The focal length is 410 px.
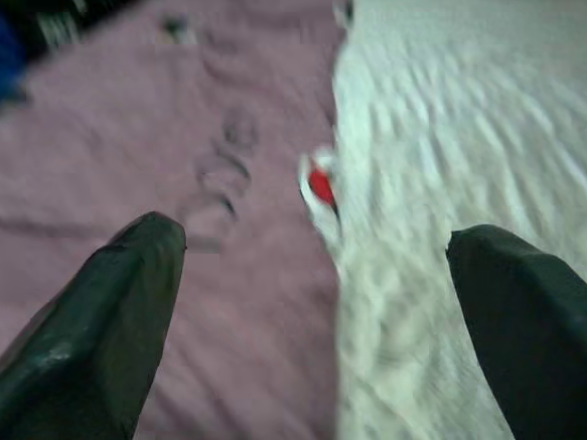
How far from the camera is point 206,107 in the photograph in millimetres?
429

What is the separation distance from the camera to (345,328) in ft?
0.83

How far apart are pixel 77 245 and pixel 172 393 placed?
4.17 inches

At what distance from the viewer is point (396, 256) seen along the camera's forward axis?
30.6 cm

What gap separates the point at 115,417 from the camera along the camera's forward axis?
0.209 feet

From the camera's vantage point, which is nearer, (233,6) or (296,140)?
(296,140)

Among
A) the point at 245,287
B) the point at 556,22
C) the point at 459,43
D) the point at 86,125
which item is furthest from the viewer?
the point at 556,22

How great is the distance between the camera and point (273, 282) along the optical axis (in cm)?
26.9

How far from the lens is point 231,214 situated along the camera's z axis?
0.956 ft

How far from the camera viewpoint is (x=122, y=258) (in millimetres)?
72

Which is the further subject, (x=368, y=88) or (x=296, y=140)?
(x=368, y=88)

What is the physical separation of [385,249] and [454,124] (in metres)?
0.25

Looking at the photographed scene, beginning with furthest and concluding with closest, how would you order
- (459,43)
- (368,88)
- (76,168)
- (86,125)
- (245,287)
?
(459,43), (368,88), (86,125), (76,168), (245,287)

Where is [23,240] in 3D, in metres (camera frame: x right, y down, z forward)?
(-0.166, 0.012, 0.248)

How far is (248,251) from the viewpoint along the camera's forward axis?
0.934ft

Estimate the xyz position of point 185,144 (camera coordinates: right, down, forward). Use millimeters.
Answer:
(-95, -66, 359)

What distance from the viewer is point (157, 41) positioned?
0.61 meters

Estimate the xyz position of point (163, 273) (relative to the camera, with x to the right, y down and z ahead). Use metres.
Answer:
(-0.027, 0.011, 0.086)

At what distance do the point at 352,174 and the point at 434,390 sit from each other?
0.21 metres

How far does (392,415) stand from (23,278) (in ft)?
0.70

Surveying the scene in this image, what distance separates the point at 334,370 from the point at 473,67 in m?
0.58

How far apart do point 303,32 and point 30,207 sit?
0.51 metres

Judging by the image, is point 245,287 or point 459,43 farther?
point 459,43
